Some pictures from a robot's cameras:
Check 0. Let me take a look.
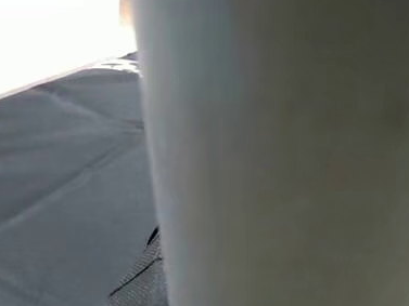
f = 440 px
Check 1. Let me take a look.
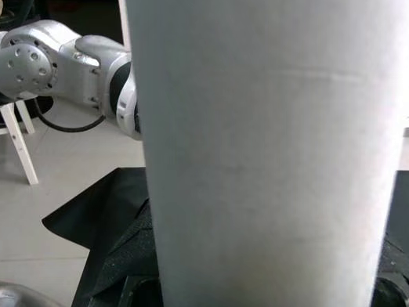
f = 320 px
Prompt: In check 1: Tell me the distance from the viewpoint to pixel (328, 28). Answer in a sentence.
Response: It's about 3.8 cm away.

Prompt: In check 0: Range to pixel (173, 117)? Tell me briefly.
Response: Depth: 5.3 cm.

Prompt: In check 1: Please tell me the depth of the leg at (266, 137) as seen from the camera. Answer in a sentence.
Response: Its depth is about 4.4 cm.

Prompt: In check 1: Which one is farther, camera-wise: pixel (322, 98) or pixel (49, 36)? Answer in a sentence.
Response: Pixel (49, 36) is the more distant one.

